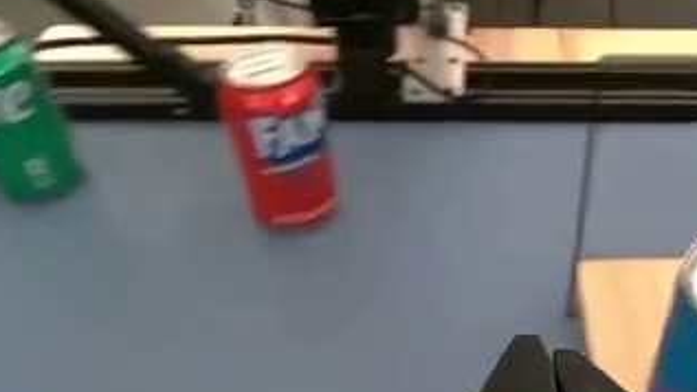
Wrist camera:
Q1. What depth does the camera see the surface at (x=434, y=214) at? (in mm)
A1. 547

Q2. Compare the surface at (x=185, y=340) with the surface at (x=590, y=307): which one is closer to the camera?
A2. surface at (x=590, y=307)

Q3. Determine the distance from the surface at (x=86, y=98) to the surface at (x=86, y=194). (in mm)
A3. 123

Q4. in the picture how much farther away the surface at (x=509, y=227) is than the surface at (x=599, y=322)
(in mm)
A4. 138

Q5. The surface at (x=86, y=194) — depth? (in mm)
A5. 608

